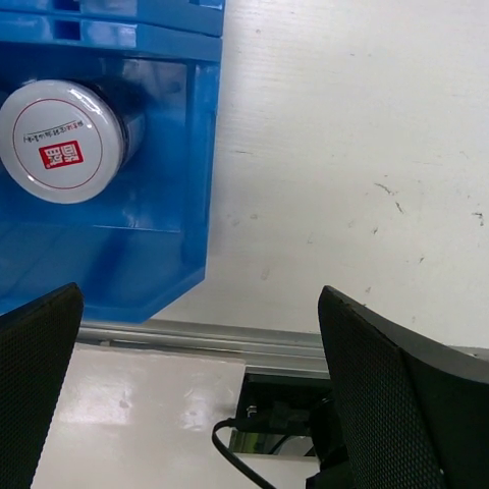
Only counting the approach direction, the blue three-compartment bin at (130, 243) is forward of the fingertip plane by 11 cm.
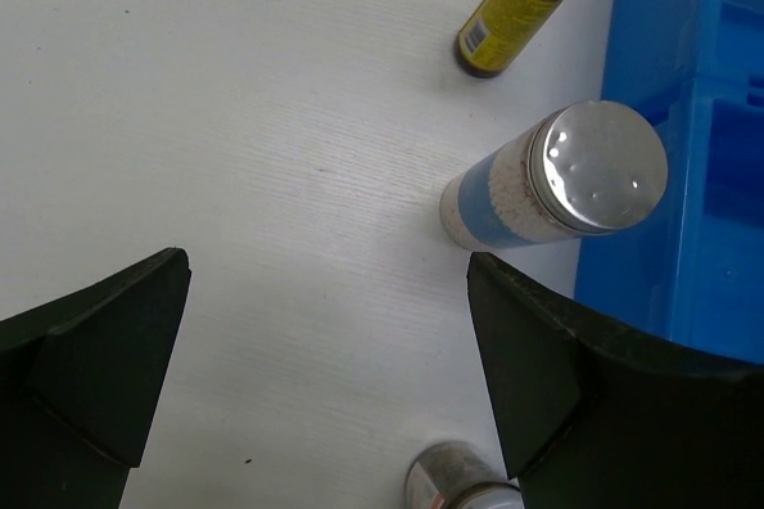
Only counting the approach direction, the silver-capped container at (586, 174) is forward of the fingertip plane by 6 cm.
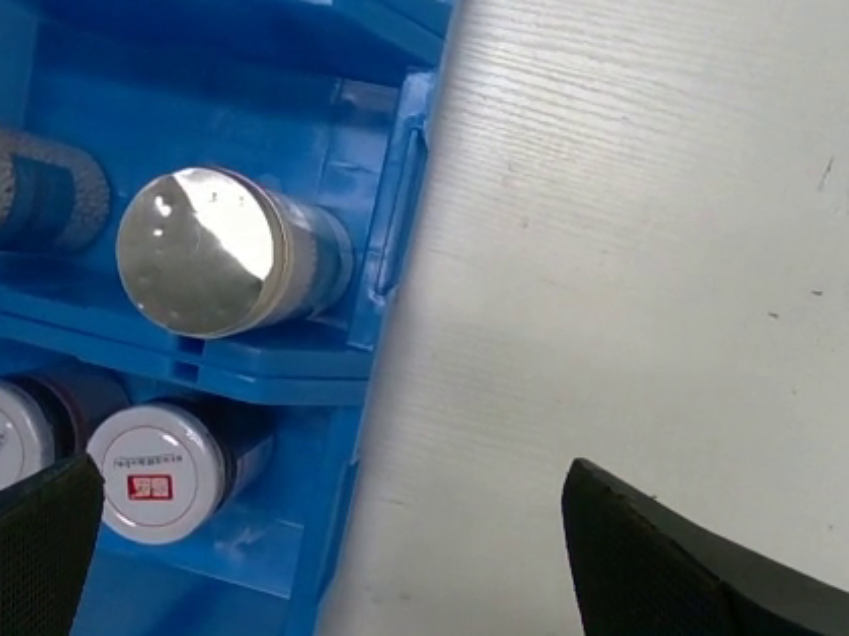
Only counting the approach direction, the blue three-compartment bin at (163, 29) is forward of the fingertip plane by 29 cm.
